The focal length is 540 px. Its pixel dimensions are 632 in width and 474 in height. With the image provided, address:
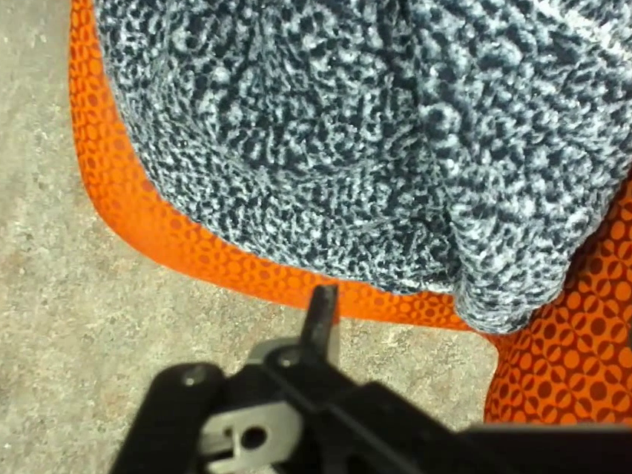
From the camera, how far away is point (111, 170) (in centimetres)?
55.2

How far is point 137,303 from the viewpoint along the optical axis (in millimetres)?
1277

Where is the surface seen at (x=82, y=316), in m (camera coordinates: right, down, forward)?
(-0.520, 0.179, 1.297)

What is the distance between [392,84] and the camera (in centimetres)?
31.2

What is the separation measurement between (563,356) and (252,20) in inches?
12.08

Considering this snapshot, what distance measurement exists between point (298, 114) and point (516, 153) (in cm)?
14.1

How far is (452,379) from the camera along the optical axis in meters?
1.316

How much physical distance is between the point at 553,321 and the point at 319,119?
21.9cm

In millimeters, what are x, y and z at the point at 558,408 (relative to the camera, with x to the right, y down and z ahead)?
(166, 118, 358)

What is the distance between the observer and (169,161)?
467 mm

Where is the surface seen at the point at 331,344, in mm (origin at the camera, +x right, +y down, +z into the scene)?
(4, 27, 135)

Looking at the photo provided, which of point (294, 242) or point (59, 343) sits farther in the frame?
point (59, 343)

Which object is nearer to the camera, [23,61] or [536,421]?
[536,421]

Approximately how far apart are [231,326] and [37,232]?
0.445m

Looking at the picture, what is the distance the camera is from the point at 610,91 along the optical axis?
276 millimetres

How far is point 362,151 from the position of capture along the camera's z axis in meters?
0.338

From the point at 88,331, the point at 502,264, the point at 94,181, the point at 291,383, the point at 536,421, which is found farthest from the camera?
the point at 88,331

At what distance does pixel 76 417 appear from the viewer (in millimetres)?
1437

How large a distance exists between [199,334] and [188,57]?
1025mm

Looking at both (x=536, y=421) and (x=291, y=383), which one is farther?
(x=536, y=421)

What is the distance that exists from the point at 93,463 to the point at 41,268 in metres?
0.588

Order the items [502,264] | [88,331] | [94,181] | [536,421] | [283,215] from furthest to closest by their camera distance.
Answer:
[88,331], [94,181], [283,215], [536,421], [502,264]

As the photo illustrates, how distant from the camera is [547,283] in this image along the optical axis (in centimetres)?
32.7
